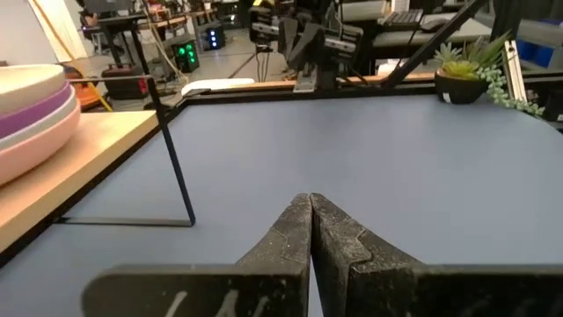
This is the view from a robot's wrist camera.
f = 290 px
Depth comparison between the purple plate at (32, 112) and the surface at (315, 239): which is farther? The purple plate at (32, 112).
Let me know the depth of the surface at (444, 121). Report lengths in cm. 52.7 centimetres.
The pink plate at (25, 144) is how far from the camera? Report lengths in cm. 16.7 centimetres.
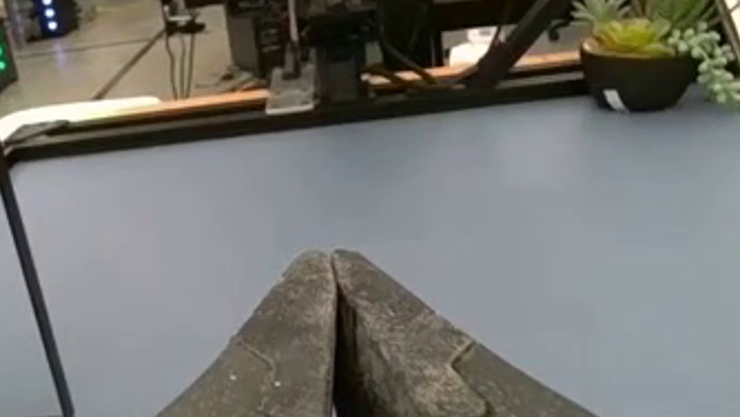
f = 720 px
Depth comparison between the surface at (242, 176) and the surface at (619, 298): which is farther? The surface at (242, 176).
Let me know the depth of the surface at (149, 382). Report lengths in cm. 38.4 centimetres.
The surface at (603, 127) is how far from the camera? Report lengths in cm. 67.2 centimetres.
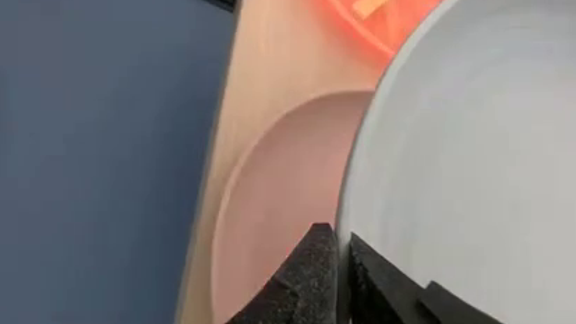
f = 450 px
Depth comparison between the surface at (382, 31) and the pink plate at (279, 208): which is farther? The surface at (382, 31).
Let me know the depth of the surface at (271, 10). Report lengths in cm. 24.8 centimetres.
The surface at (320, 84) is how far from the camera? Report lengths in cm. 24.2 centimetres.
